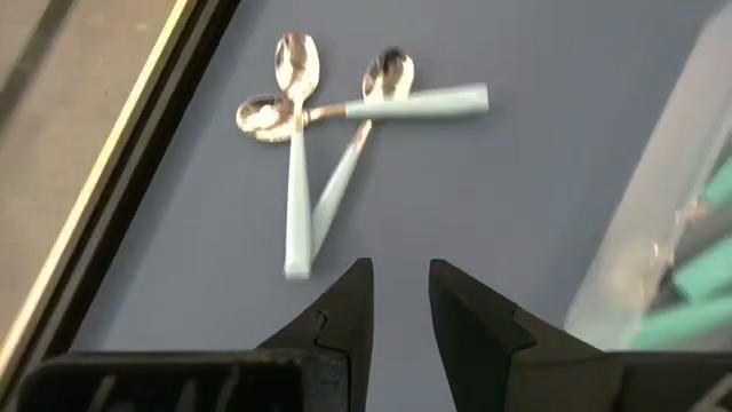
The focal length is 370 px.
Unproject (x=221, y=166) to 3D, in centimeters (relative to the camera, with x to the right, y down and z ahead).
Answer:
(-9.8, -2.9, 24.5)

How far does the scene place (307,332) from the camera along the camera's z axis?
6.3 cm

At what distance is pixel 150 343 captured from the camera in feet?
0.781

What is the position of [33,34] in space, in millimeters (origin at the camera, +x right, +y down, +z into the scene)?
(-1147, -597, 1256)

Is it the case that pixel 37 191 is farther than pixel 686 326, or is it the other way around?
pixel 37 191

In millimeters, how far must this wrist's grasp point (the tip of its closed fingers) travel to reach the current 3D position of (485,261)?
136

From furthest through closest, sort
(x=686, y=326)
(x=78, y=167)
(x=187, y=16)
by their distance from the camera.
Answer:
(x=78, y=167)
(x=187, y=16)
(x=686, y=326)

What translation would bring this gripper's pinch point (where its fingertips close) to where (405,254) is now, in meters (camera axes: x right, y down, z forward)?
(0.013, 0.009, 0.124)

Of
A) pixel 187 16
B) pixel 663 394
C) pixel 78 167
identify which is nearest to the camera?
pixel 663 394

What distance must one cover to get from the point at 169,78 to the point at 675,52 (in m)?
0.324

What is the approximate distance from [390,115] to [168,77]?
14.5 cm

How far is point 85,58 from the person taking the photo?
48.39 inches

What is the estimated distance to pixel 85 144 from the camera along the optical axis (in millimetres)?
1209

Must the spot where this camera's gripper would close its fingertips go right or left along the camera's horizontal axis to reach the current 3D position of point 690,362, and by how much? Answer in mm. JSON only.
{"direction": "right", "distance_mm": 21}

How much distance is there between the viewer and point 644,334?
0.204m

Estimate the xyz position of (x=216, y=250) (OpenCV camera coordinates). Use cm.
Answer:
(-9.9, 2.6, 24.1)

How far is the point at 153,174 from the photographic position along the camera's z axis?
0.247m

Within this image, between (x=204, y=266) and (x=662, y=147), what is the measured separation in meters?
0.299

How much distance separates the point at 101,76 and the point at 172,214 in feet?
4.314

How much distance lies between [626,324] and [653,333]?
0.048 ft

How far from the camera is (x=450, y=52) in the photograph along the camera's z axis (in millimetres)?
242

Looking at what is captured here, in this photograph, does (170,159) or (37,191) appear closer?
(170,159)

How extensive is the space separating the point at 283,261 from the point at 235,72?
13.2 centimetres

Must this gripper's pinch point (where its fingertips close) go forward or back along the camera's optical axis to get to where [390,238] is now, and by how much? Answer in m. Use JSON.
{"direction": "forward", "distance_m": 0.125}

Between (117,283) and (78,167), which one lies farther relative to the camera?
(78,167)

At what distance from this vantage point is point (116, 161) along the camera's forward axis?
0.765 feet

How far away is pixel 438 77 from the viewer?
0.792 ft
